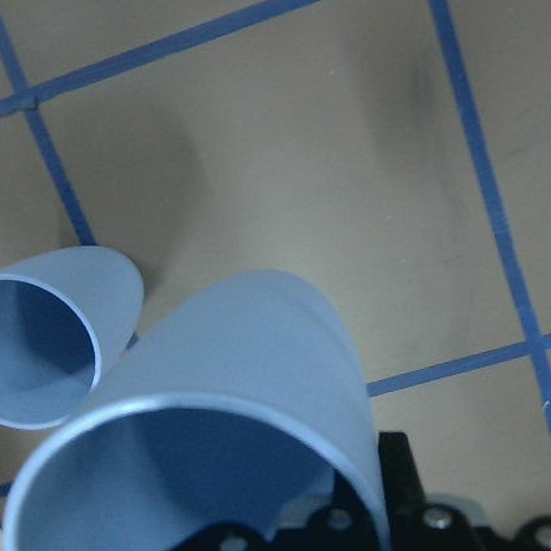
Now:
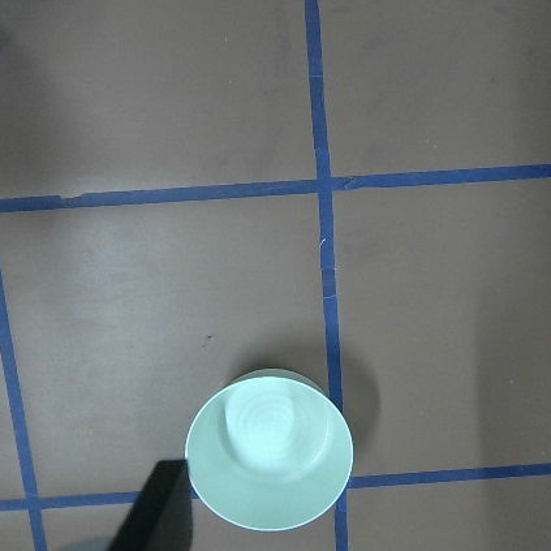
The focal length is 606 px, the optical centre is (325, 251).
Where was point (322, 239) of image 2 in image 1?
[544, 402]
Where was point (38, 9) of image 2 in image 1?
[180, 238]
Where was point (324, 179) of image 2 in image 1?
[534, 338]
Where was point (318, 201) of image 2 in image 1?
[532, 363]
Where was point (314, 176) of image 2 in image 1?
[521, 338]
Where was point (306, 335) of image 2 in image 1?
[546, 502]
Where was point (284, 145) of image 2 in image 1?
[480, 313]
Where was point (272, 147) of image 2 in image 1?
[467, 319]
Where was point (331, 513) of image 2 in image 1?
out of view
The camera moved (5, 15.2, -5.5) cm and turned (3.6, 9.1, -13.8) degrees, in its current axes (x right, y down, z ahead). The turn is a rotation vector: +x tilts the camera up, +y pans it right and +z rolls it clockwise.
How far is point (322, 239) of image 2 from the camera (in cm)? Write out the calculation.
Match in image 1: (544, 402)
Lens distortion: small
Without the rotation = (544, 402) rotated by (-3.6, -9.1, 13.8) degrees = (399, 472)
Parallax in y = 472 − 239 = 233 px
Pixels from centre = 472 − 251 = 221 px
Depth = (focal length × move down − pixels from centre × move ahead) / parallax = (606 × 15.2 − 221 × (-5.5)) / 233 = (9211.2 − (-1215.5)) / 233 = 10426.7 / 233 = 44.7 cm
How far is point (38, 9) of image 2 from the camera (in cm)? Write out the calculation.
Match in image 1: (180, 238)
Lens distortion: small
Without the rotation = (180, 238) rotated by (-3.6, -9.1, 13.8) degrees = (78, 228)
Parallax in y = 228 − 9 = 219 px
Pixels from centre = 228 − 251 = -23 px
Depth = (focal length × move down − pixels from centre × move ahead) / parallax = (606 × 15.2 − (-23) × (-5.5)) / 219 = (9211.2 − 126.5) / 219 = 9084.7 / 219 = 41.5 cm
